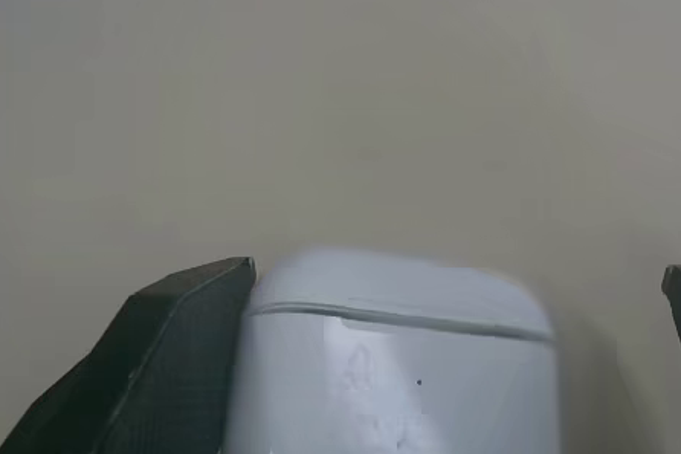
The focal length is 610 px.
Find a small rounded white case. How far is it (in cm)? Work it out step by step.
Location: (399, 404)
Opposite edges: (231, 400), (558, 400)
Span in pixels = 558 - 231 = 327 px
Real span: about 4.5 cm
Depth = focal length * real span / span in pixels = 610 * 4.5 / 327 = 8.4 cm
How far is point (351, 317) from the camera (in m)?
0.083
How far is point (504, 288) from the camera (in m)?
0.092
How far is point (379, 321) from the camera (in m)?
0.083
